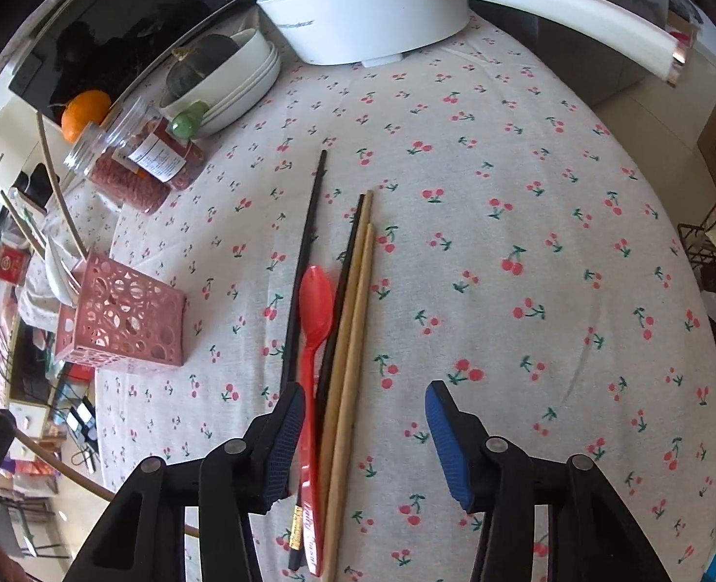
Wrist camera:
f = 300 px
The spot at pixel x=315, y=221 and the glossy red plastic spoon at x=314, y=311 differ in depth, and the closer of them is the glossy red plastic spoon at x=314, y=311.
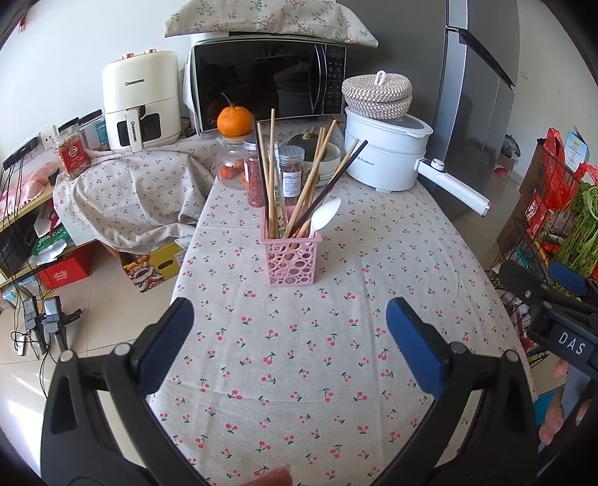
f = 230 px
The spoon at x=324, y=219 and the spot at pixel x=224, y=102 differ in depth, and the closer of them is the spoon at x=324, y=219.
